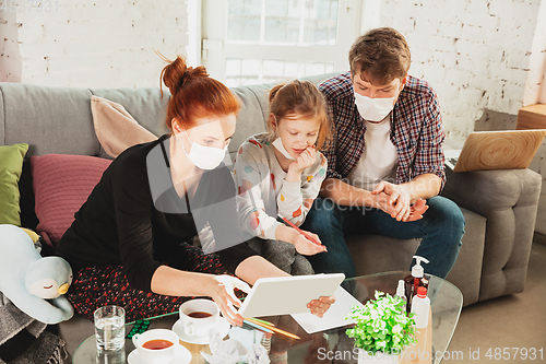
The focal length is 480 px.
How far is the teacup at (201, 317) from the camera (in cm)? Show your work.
Endpoints: (179, 314), (219, 314)
Physical size ≈ 8.9 cm
Size in pixels = 219 - 179 = 40 px
Depth = focal length · physical size / size in pixels = 480 · 8.9 / 40 = 106.8 cm
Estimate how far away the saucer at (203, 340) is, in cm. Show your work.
Endpoints: (172, 330), (230, 326)
Physical size ≈ 12.7 cm
Size in pixels = √((230 - 172)² + (330 - 326)²) = 58 px
Depth = focal length · physical size / size in pixels = 480 · 12.7 / 58 = 105.1 cm
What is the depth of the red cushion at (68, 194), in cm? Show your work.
Endpoints: (53, 154), (53, 246)
Physical size ≈ 30.4 cm
Size in pixels = 246 - 154 = 92 px
Depth = focal length · physical size / size in pixels = 480 · 30.4 / 92 = 158.6 cm
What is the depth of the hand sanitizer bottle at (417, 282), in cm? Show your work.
Endpoints: (419, 255), (408, 312)
Physical size ≈ 14.9 cm
Size in pixels = √((419 - 408)² + (312 - 255)²) = 58 px
Depth = focal length · physical size / size in pixels = 480 · 14.9 / 58 = 123.3 cm
